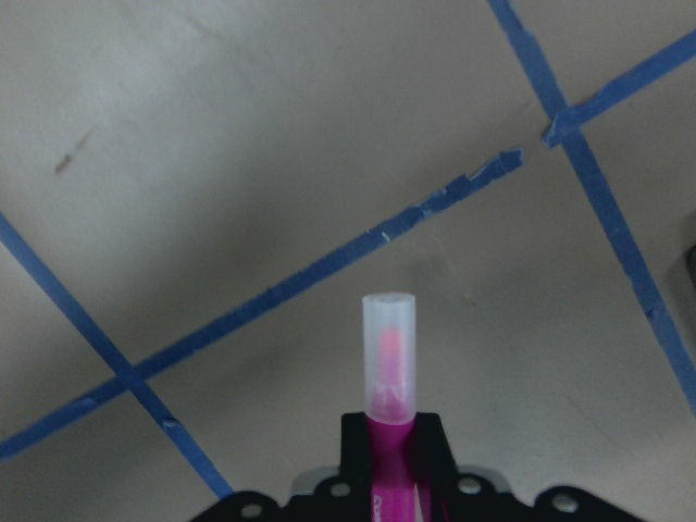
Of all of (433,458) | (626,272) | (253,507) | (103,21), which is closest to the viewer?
(253,507)

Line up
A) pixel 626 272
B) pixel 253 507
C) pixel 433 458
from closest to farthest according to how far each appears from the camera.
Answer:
pixel 253 507 → pixel 433 458 → pixel 626 272

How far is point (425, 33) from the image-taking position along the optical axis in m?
0.208

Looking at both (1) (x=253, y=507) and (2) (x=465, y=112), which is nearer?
(1) (x=253, y=507)

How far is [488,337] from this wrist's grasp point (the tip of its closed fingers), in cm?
10.7

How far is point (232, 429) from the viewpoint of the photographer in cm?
26.8

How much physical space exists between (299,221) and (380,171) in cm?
4.3

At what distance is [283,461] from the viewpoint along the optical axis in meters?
0.274

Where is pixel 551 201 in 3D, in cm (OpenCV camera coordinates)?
(9.1, -2.8, 22.8)

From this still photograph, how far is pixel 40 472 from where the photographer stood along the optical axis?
278 millimetres

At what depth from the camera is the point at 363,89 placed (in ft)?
0.706

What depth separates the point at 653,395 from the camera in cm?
25.7

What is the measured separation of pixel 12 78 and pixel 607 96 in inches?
10.03

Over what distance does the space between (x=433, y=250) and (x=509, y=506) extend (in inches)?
5.46

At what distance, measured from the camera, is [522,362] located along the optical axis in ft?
0.831

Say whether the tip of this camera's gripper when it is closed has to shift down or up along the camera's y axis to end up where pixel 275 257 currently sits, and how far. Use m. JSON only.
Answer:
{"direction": "up", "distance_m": 0.060}

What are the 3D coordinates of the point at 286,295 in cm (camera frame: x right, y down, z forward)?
(-3.1, 1.6, 24.4)

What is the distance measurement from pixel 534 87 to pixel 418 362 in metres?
0.138

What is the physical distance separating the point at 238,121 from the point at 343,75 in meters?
0.049

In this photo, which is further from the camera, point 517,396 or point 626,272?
point 517,396

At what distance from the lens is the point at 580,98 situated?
21.5 cm

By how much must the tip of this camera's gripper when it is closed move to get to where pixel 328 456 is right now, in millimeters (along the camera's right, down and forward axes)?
(-24, 47, 112)

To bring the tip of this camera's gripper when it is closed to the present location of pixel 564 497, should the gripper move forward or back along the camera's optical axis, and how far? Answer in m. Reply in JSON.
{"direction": "back", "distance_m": 0.056}

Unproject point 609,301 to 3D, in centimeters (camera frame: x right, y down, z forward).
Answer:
(12.4, 1.9, 24.2)

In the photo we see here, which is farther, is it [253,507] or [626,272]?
[626,272]

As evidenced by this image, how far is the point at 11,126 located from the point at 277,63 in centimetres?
12.2

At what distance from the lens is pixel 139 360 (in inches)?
10.09
